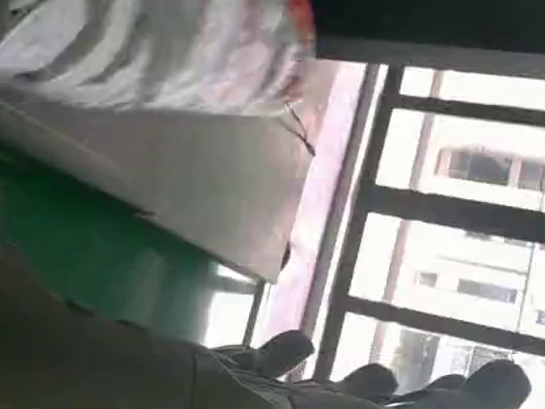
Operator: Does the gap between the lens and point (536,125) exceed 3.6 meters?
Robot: nope
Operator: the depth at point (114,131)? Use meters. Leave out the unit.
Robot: 0.401
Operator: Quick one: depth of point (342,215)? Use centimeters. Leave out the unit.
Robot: 214.7
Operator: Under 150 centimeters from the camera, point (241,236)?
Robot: yep
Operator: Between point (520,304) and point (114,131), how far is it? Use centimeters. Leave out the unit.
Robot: 176.3
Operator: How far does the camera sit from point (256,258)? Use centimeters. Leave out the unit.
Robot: 63.9
